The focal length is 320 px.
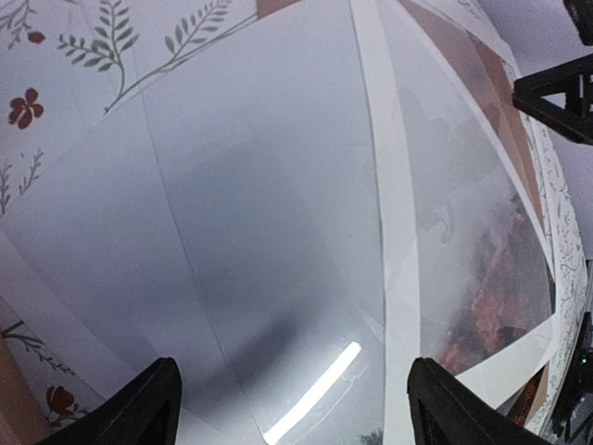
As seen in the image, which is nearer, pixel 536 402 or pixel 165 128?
pixel 165 128

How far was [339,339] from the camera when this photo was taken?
5.11 inches

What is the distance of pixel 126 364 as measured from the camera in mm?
92

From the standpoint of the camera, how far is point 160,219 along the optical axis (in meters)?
0.11

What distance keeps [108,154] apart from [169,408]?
90 millimetres

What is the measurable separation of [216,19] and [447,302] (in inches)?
7.76

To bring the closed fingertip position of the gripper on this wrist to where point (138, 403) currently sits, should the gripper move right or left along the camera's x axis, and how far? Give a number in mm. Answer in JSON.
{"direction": "left", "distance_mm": 40}

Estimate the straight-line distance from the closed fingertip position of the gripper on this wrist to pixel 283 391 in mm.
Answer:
29

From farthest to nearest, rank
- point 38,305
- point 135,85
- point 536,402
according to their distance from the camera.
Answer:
point 536,402 > point 135,85 > point 38,305

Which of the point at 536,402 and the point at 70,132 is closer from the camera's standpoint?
the point at 70,132

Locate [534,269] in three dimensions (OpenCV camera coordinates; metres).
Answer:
(0.227, 0.048, 0.236)

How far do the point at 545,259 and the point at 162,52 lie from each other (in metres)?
0.37

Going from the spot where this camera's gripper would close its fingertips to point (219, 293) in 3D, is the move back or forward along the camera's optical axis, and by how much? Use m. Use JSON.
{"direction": "forward", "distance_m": 0.018}

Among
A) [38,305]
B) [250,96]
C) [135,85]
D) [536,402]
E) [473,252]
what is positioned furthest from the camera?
[536,402]

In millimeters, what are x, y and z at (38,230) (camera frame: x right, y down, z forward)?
(-89, 4, 85)

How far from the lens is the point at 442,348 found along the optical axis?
0.520ft

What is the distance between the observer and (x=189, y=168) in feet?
0.37

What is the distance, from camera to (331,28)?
0.16 metres

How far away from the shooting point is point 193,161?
11.5 cm

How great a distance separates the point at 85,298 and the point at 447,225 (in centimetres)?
18.5

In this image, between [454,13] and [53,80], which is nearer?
[53,80]

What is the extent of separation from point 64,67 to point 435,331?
222 millimetres

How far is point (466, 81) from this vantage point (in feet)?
0.74

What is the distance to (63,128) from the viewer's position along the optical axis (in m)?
0.09

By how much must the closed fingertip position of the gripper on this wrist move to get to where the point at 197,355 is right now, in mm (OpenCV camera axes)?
(-35, -2, 10)

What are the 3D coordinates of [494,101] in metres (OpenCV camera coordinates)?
(0.192, -0.112, 0.247)

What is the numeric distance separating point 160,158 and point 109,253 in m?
0.04
